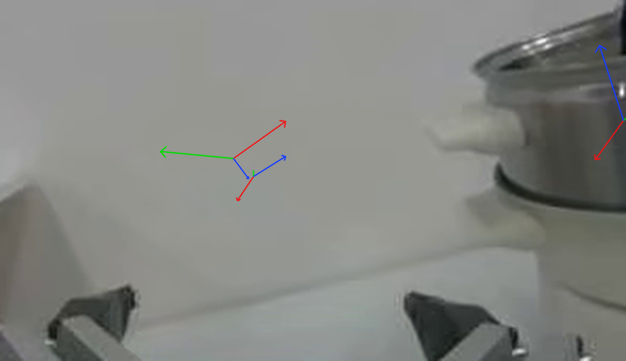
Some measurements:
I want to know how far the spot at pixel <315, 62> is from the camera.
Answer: The spot at pixel <315, 62> sits about 73.1 cm away.
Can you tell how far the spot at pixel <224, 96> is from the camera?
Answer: It's 73.8 cm away.
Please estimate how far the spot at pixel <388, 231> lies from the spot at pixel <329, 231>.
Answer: That's roughly 6.3 cm.
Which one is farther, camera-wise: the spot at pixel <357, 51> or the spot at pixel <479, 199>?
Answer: the spot at pixel <357, 51>
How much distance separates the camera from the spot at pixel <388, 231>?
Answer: The depth is 75.9 cm.
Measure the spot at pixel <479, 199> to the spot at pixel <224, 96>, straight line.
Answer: It's about 35.1 cm.
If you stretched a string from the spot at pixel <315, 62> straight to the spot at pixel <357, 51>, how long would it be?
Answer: It comes to 4.5 cm.
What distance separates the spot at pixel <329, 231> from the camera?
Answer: The depth is 76.0 cm.
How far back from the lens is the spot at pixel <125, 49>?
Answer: The camera is 73.2 cm from the spot at pixel <125, 49>.
